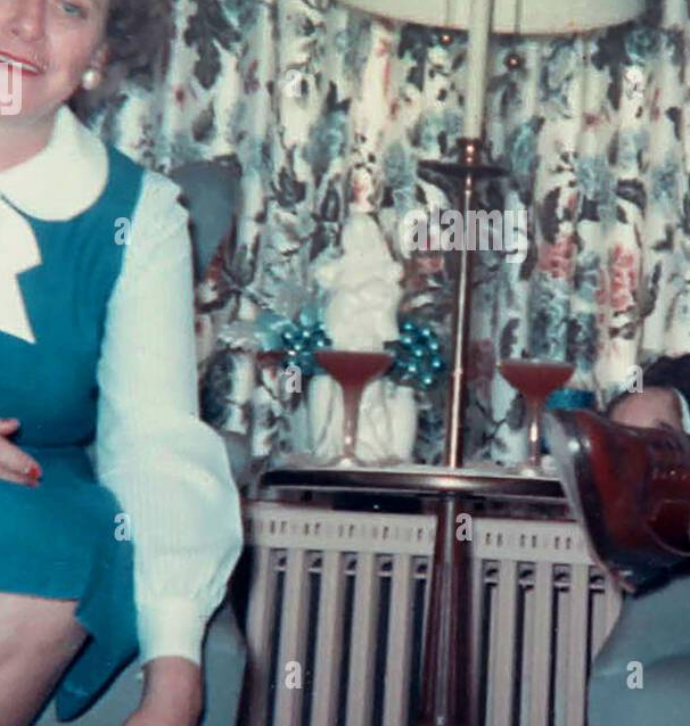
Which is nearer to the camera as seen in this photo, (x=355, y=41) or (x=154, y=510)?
(x=154, y=510)

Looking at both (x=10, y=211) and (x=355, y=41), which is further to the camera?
(x=355, y=41)

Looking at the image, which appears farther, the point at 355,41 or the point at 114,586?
the point at 355,41

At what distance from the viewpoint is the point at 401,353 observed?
7.08 ft

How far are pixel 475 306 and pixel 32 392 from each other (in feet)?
3.55

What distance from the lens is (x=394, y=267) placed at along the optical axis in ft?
7.05

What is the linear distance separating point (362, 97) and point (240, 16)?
23cm

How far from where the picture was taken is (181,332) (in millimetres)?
1617

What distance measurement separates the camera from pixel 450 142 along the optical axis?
254cm

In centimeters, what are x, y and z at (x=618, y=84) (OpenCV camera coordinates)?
(45, -46, 251)

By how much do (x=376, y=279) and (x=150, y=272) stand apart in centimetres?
56

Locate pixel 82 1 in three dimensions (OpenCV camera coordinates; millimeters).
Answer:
(-281, -388, 1678)

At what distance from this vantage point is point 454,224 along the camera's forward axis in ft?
7.56

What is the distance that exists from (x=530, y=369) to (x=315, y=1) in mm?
854

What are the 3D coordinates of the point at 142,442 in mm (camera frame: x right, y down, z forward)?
(-197, 77, 1555)

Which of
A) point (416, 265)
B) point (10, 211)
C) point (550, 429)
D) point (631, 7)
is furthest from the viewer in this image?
point (416, 265)

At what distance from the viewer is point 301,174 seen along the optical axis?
2.51 m

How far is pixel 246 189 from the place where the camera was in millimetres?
2501

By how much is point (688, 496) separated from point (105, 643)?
1.78 ft

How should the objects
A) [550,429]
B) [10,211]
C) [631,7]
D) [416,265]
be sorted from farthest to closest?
[416,265], [631,7], [10,211], [550,429]

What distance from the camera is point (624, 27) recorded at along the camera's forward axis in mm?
2510

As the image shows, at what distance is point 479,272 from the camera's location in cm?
250

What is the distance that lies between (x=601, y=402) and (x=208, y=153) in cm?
74
